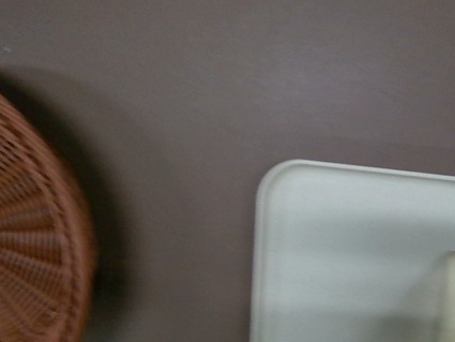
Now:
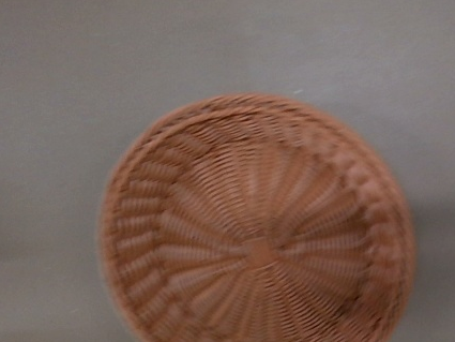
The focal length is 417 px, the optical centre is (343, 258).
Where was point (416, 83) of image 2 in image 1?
[144, 64]
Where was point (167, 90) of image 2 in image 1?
out of view
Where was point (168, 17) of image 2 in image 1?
out of view
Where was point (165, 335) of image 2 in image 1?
out of view
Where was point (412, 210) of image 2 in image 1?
[136, 219]
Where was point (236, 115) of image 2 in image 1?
out of view
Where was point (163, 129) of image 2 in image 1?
out of view
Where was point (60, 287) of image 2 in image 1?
out of view
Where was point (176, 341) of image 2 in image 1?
out of view
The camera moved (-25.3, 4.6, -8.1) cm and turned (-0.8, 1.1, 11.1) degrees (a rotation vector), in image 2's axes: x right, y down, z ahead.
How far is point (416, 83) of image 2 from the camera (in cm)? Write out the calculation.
In image 1: (144, 64)
Lens distortion: small
Without the rotation = (144, 64) rotated by (0.8, -1.1, -11.1) degrees = (98, 98)
Disparity in x = 98 − 416 = -318 px
Pixels from centre = 98 − 343 = -245 px
Depth = (focal length × move right − pixels from centre × move ahead) / disparity = (417 × (-25.3) − (-245) × (-8.1)) / (-318) = (-10550.1 − 1984.5) / (-318) = -12534.6 / (-318) = 39.4 cm
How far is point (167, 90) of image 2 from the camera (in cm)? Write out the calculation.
In image 1: out of view, so can't triangulate
Estimated depth ≈ 39.4 cm
